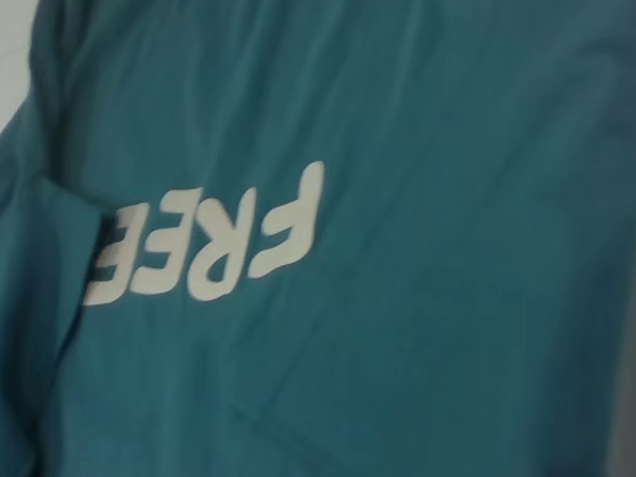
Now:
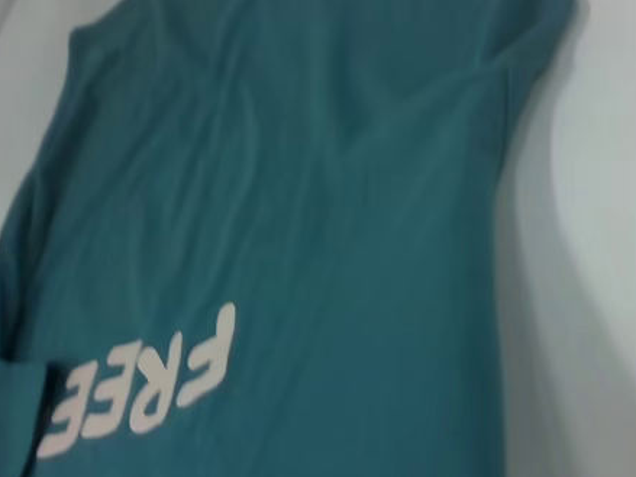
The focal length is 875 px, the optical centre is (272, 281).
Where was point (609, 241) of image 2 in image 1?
out of view
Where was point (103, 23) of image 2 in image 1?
out of view
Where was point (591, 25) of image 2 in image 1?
out of view
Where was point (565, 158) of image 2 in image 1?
out of view
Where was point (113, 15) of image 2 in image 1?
out of view
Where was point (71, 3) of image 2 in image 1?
out of view
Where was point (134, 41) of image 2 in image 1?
out of view
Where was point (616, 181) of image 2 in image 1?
out of view
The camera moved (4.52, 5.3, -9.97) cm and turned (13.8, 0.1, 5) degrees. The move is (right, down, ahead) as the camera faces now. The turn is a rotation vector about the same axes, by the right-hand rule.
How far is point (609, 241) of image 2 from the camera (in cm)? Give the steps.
In image 1: out of view, so can't triangulate
Depth by eye ≈ 27.9 cm
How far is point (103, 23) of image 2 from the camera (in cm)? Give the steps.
In image 1: out of view, so can't triangulate
Depth by eye ≈ 85.6 cm
